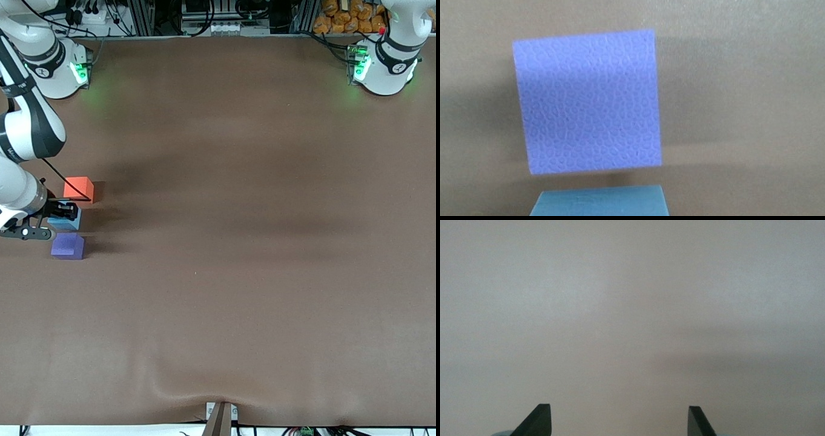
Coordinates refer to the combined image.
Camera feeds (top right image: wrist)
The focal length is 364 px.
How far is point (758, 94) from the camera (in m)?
0.209
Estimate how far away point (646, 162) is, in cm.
16.1
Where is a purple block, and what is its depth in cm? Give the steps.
Position in the image: (586, 114)
Edges: (521, 108), (657, 97)
Span in the image = √((657 − 521)² + (108 − 97)²) = 136 px
Real span ≈ 5.8 cm
Depth = focal length × real span ÷ span in the image = 364 × 5.8 ÷ 136 = 15.5 cm
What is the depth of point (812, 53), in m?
0.203
